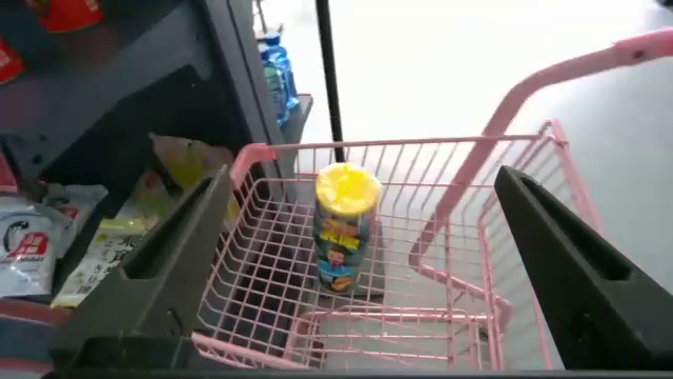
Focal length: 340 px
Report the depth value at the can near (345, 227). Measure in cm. 35.4 cm.
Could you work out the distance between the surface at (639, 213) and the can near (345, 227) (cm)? 135.9 cm.
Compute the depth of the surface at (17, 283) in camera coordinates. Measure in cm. 57.0 cm.
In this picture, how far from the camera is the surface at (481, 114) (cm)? 164.0 cm.
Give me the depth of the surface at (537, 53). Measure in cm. 201.3 cm.
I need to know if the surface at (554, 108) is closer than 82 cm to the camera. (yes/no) No.
